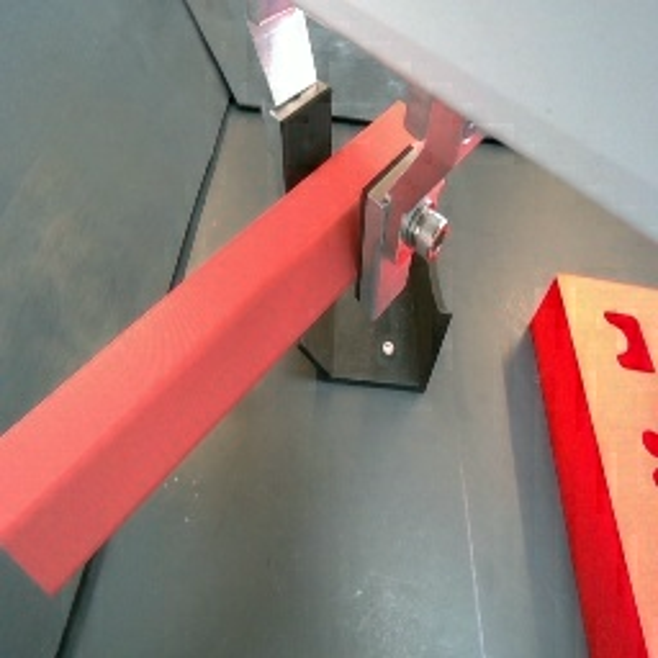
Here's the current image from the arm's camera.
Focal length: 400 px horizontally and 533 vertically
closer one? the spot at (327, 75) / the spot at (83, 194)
The spot at (83, 194)
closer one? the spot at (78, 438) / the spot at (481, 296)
The spot at (78, 438)
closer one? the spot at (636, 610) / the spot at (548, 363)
The spot at (636, 610)
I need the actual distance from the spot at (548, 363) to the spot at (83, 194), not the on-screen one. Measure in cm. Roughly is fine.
39 centimeters
